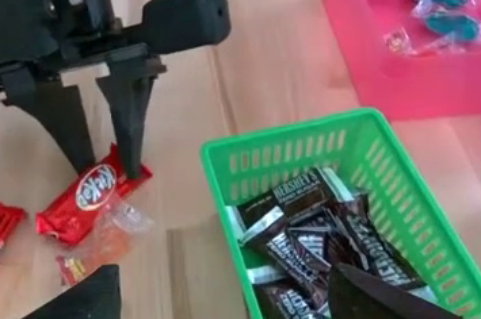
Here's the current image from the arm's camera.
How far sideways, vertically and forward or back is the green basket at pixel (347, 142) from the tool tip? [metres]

right 0.08, then up 0.00, then forward 0.18

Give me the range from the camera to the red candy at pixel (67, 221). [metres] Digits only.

0.28

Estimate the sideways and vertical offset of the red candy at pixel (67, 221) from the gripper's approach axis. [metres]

left 0.09, then down 0.05

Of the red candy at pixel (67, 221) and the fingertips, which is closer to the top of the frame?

the red candy at pixel (67, 221)

